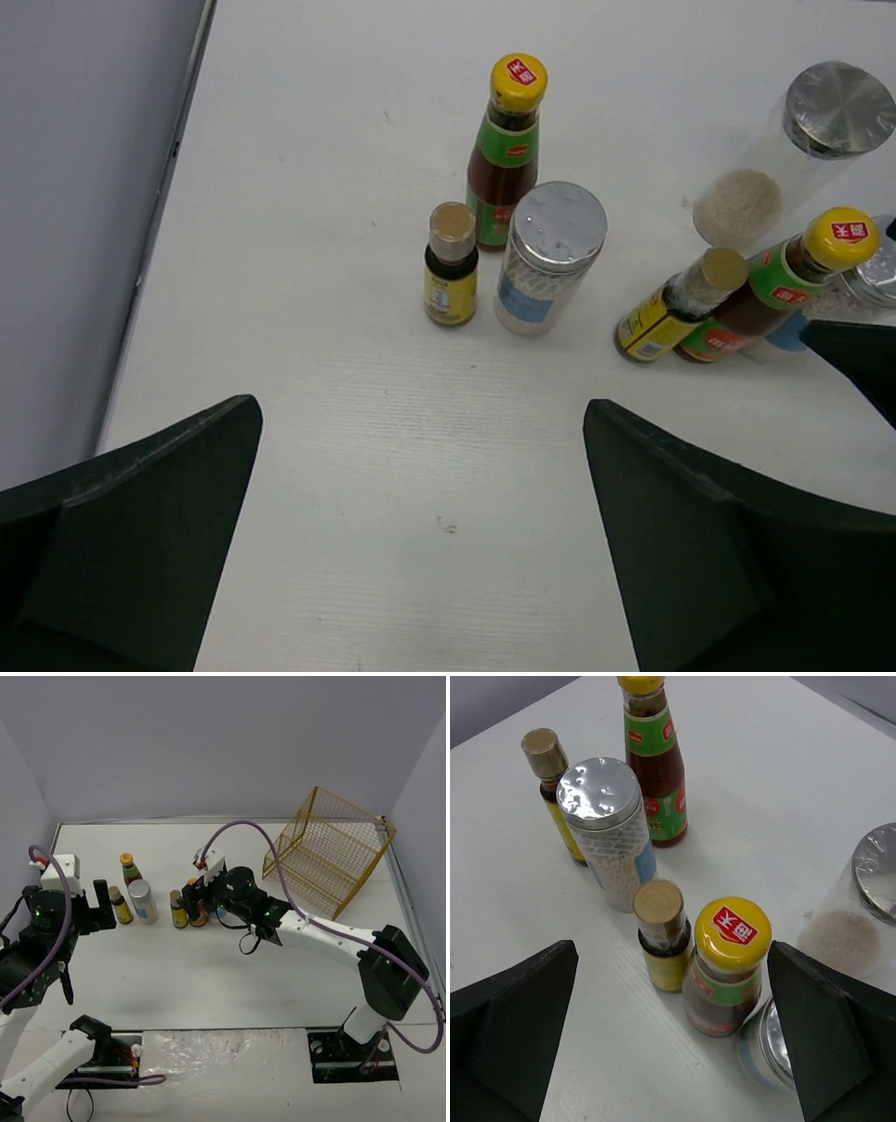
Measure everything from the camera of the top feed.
Input: How far does the arm still need to advance before the fingertips are even with the small yellow-labelled bottle @ (451, 267)?
Options: 353 millimeters | 184 millimeters
Output: 184 millimeters
Input: Am I, at my fingertips, closer than 90 millimeters to the silver-lidded jar @ (549, 259)?
Options: Yes | No
Output: No
Input: From the jaws, how far left or right is the small yellow-labelled bottle @ (451, 267)? Answer in mm.
Output: Right by 10 millimeters.
